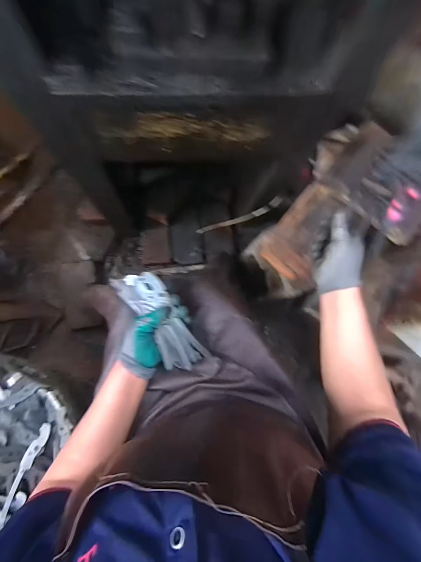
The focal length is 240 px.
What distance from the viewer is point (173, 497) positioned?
20.6 cm

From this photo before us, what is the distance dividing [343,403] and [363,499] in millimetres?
166

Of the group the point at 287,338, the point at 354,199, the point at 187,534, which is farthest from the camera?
the point at 287,338

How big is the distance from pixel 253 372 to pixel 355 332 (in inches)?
6.86

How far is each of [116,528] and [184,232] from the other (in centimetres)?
82.9

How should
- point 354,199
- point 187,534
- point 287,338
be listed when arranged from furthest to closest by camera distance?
point 287,338 > point 354,199 > point 187,534

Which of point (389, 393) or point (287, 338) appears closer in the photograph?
point (389, 393)

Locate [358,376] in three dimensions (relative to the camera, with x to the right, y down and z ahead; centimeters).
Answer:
(21.4, 13.7, 34.7)

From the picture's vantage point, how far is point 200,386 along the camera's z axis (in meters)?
0.421

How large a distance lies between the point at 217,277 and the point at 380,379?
311 millimetres

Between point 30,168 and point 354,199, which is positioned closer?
point 354,199

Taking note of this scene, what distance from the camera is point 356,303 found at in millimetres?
369

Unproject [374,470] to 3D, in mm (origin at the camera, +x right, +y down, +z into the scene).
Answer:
(154, 177, 225)

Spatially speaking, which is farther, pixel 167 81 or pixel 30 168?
pixel 30 168

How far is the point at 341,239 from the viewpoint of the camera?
0.384m

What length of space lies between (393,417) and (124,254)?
87.2 centimetres

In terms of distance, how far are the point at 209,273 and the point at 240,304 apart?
51.4cm

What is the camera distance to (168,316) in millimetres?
400

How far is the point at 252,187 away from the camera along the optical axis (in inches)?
34.60

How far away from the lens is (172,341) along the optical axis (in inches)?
16.10

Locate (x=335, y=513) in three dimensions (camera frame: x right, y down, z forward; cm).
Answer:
(9.4, 17.5, 18.1)

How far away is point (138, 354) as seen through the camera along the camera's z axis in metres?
0.402

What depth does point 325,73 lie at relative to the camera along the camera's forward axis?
373 millimetres
